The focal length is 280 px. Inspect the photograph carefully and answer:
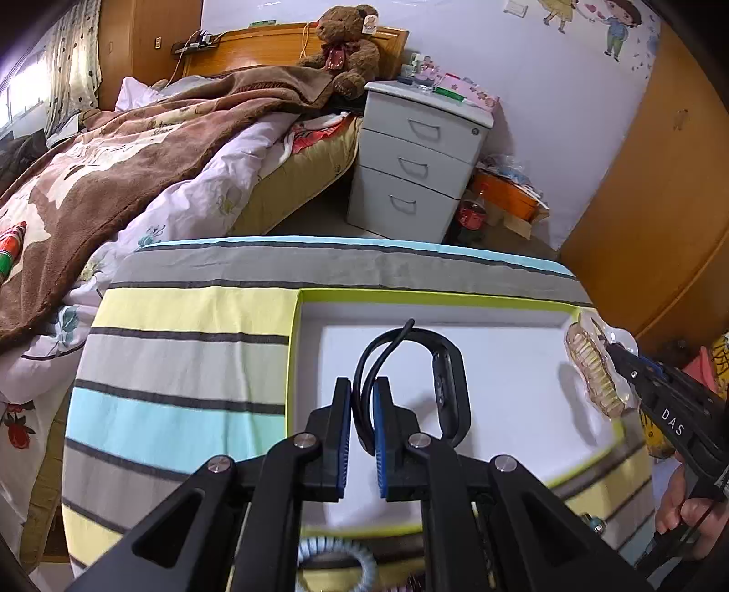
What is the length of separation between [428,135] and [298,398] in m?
0.842

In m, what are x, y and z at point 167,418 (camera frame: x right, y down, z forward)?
(-0.128, 0.070, 0.144)

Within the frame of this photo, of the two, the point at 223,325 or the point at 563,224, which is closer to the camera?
the point at 223,325

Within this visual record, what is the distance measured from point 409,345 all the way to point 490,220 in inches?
39.87

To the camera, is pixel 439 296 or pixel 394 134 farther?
pixel 394 134

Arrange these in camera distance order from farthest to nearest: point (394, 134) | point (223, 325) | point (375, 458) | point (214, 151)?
point (394, 134)
point (214, 151)
point (223, 325)
point (375, 458)

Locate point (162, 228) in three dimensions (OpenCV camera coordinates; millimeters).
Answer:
(-298, -128, 332)

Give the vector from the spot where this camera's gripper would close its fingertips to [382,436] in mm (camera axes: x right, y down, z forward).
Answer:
(8, 6, -44)

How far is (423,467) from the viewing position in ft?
0.239

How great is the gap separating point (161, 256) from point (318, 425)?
0.246m

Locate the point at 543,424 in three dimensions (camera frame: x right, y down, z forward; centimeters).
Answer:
(15.2, 9.2, 18.3)

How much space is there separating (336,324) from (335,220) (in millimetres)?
947

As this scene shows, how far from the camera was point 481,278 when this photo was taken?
10.73 inches

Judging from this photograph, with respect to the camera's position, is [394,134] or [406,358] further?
[394,134]

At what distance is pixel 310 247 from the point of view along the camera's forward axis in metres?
0.255

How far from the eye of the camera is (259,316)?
20.2 cm

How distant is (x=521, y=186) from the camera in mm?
951

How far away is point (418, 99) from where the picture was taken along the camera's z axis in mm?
629

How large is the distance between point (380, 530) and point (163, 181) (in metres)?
0.586

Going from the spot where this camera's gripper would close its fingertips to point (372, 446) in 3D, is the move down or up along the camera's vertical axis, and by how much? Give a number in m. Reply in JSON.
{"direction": "down", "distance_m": 0.024}

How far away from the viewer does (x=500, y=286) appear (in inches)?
10.64

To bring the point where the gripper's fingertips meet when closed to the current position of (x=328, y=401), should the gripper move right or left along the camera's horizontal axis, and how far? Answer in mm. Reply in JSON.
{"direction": "left", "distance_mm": 20}

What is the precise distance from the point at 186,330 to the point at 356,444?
148 millimetres

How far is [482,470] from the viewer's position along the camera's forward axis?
2.57 inches

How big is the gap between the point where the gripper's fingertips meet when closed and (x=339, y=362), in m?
0.062

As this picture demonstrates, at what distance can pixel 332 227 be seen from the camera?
3.422 ft

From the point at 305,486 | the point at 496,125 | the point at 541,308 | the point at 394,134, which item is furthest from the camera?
the point at 496,125
